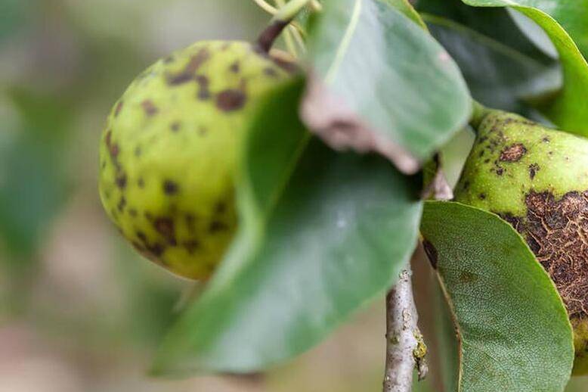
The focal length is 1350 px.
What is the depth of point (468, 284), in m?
0.265
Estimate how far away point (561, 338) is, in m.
0.253
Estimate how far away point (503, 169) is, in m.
0.274
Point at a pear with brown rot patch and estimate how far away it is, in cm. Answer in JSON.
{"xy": [580, 229], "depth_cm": 26.6}
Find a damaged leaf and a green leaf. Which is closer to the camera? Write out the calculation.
Damaged leaf: at (493, 340), depth ≈ 26.2 cm
Green leaf: at (296, 249), depth ≈ 22.2 cm
Comparison: 22.2 < 26.2
Answer: green leaf
